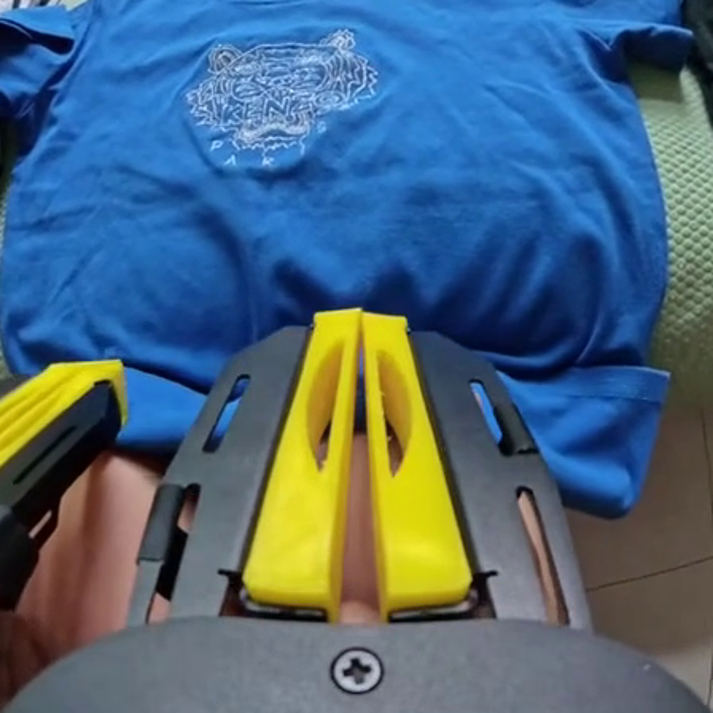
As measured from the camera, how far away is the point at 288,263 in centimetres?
21.4

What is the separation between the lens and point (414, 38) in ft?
0.791

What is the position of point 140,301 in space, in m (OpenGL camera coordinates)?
(-0.120, 0.030, -0.230)

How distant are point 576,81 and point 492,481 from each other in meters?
0.252

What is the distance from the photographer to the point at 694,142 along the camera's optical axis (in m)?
0.199

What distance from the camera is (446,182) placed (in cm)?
21.1

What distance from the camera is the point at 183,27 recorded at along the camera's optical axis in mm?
266

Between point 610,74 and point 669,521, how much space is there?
60.7 cm

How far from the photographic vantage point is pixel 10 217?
0.251 metres

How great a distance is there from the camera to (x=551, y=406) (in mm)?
203

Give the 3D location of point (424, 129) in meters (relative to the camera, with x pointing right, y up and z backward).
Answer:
(0.036, 0.122, -0.220)

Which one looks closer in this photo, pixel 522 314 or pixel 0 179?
pixel 522 314

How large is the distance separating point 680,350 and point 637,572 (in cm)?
49.8

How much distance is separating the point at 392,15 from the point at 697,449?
68.9 centimetres

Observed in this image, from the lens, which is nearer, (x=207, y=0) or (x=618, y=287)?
(x=618, y=287)

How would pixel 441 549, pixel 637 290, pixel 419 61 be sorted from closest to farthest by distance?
pixel 441 549 < pixel 637 290 < pixel 419 61

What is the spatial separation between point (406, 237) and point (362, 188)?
0.036 metres

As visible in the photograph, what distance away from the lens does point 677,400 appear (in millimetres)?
224

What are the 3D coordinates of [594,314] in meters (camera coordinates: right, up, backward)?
(0.118, 0.020, -0.201)

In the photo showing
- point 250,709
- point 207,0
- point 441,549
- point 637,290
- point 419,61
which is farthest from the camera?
point 207,0

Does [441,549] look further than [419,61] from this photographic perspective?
No

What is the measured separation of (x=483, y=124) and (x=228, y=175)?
0.143 meters

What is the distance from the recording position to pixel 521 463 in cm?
7.7
